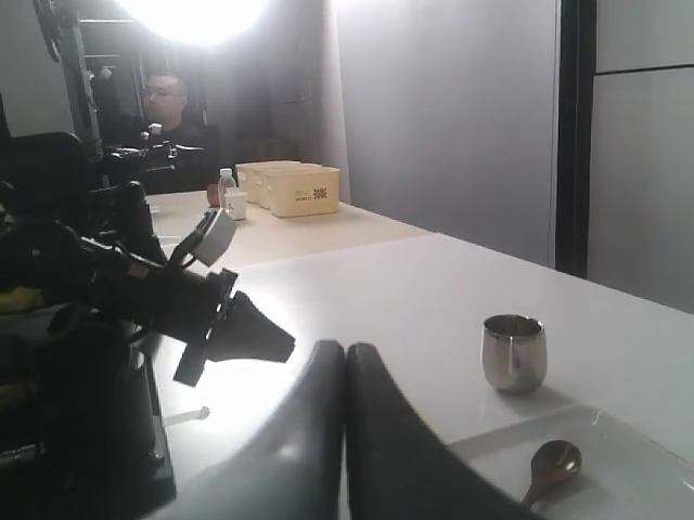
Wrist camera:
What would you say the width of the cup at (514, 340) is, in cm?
About 7.0 cm
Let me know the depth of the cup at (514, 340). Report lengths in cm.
About 59.0 cm
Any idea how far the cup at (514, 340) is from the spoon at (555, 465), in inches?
About 5.7 in
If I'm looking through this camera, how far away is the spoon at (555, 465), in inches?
About 18.7 in
